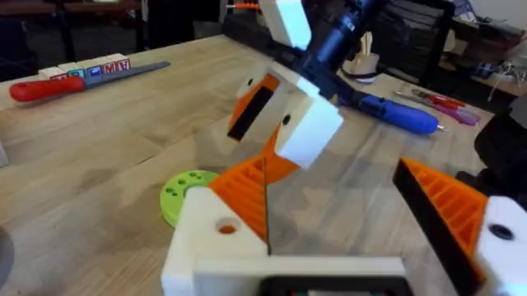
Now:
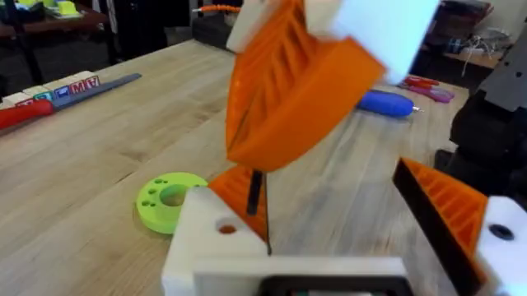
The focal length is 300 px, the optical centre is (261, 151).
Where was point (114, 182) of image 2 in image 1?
[135, 163]
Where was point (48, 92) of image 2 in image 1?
[81, 69]
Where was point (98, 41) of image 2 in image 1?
[127, 28]
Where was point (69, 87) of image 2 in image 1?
[101, 67]
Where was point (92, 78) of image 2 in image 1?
[124, 61]
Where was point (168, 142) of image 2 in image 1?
[190, 131]
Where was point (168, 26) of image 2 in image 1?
[197, 20]
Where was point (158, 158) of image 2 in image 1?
[180, 145]
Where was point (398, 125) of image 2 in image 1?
[421, 142]
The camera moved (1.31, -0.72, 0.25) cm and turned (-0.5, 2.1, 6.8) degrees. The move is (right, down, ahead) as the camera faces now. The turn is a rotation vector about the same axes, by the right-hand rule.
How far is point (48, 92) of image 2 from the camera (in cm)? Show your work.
In image 1: (81, 69)
Lens distortion: small
With the camera's turn undone = (81, 69) rotated by (0.5, -2.1, -6.8) degrees = (56, 87)
Disparity in x = 56 − 48 = 8 px, too small to triangulate
Depth by eye ≈ 51.6 cm
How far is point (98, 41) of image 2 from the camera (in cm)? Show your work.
In image 1: (127, 28)
Lens distortion: small
With the camera's turn undone = (127, 28) rotated by (0.5, -2.1, -6.8) degrees = (99, 40)
Disparity in x = 99 − 98 = 1 px, too small to triangulate
Depth by eye ≈ 305.5 cm
